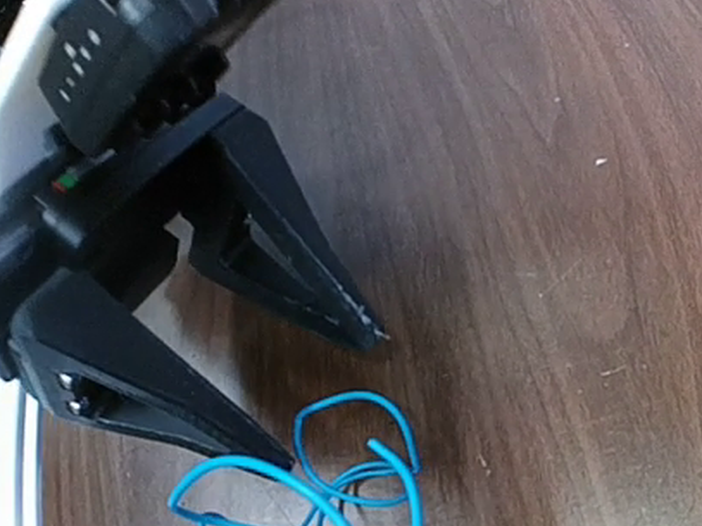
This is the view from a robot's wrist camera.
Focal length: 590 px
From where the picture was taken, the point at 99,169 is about 0.144m away.
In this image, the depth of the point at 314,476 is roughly 0.206m.
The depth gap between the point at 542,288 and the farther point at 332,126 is 0.070m.
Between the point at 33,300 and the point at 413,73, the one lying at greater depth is the point at 413,73.
